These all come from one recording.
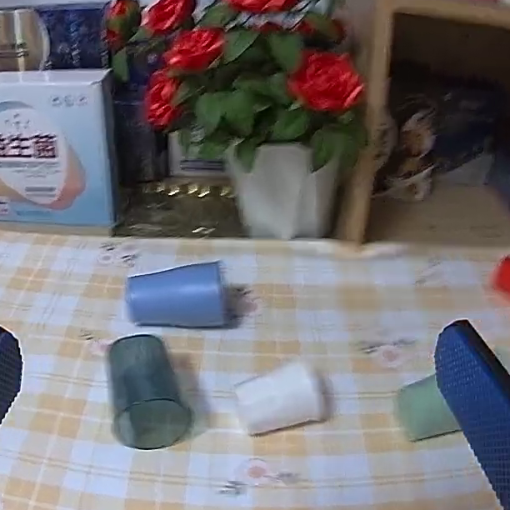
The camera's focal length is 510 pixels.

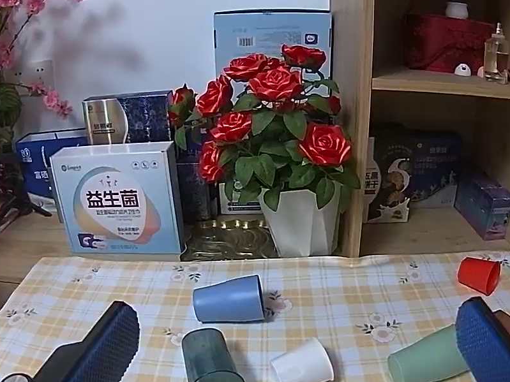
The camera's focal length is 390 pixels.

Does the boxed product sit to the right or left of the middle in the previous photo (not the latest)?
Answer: Left.
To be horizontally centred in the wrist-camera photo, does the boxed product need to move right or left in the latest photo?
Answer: Right.
